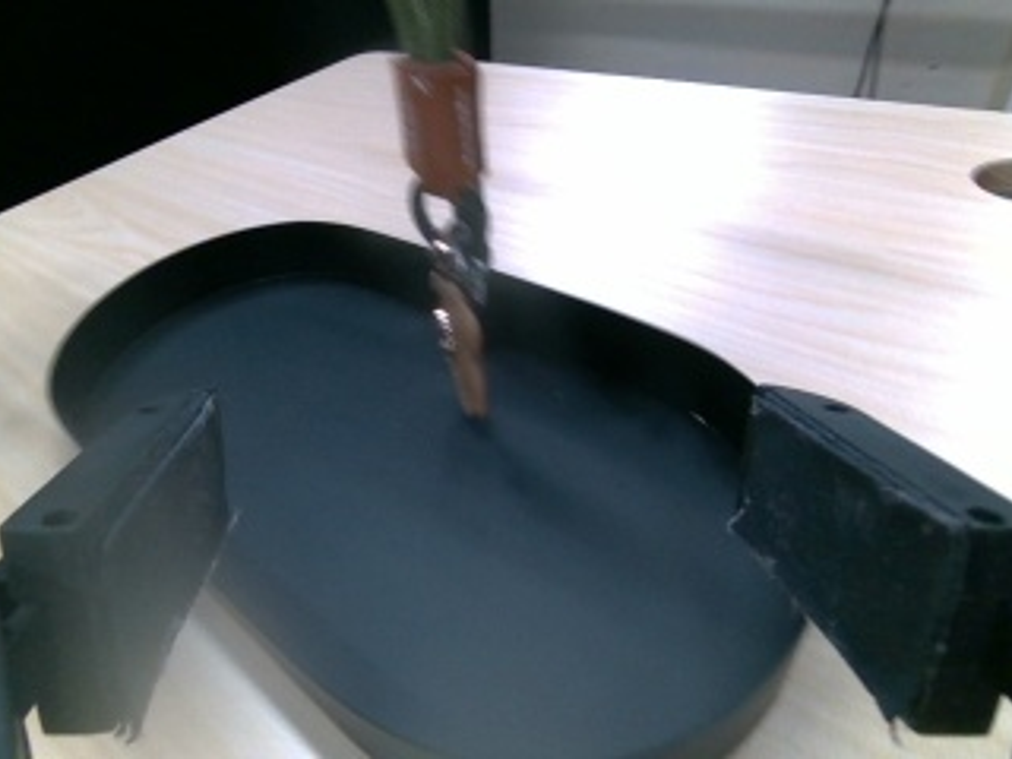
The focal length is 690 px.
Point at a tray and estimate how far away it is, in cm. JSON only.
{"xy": [491, 577], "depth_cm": 20.2}
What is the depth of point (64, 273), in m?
0.393
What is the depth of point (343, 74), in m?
0.614
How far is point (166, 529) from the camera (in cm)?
7.8
